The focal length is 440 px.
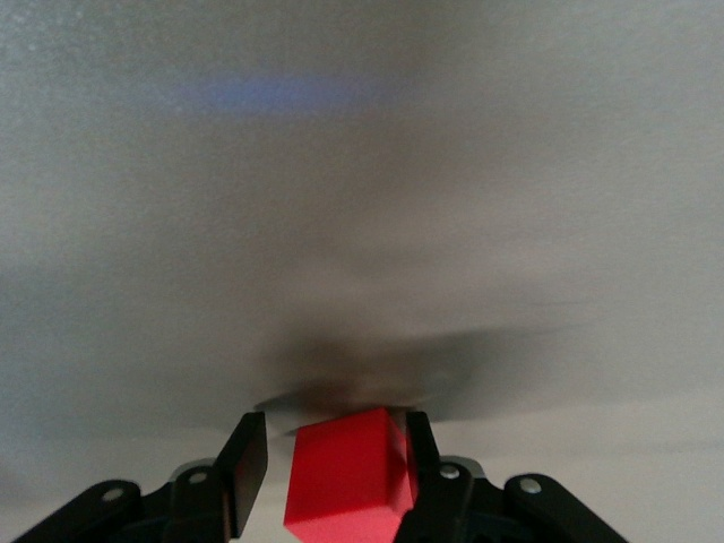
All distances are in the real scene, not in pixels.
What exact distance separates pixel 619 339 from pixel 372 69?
0.342ft

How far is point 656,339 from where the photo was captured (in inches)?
5.06

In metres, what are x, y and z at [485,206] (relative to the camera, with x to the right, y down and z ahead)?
(0.029, -0.016, 0.104)

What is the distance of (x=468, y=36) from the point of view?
83 millimetres

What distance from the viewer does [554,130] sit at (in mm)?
93

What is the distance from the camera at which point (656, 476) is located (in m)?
0.172

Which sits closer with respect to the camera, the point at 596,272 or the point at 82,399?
the point at 596,272

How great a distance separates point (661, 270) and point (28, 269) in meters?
0.170

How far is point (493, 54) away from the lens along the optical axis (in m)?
0.085

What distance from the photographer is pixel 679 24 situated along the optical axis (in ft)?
0.265

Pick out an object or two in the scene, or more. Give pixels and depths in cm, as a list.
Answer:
- red cube (345,474): 13.3 cm

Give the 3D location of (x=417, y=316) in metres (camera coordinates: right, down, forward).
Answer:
(0.015, 0.012, 0.125)

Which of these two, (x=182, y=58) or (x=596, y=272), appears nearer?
(x=182, y=58)

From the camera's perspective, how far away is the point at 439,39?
8.3cm

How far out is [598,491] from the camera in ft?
0.590

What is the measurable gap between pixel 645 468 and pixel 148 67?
0.210 metres

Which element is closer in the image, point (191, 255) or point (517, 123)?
point (517, 123)
